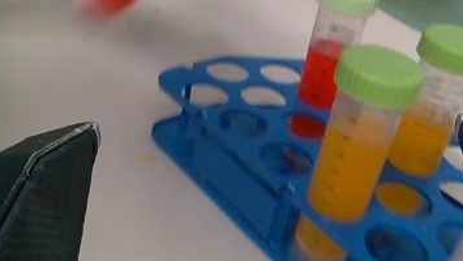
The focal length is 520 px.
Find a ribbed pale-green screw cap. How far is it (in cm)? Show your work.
Location: (376, 75)
Opposite edges: (340, 63), (419, 89)
Apparent size = √((419 − 340)² + (89 − 63)²) = 83 px
Actual size ≈ 3.2 cm
Depth = focal length × actual size ÷ apparent size = 520 × 3.2 ÷ 83 = 20.0 cm
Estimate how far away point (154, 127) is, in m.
0.340
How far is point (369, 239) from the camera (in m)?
0.233
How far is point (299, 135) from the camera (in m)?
0.295
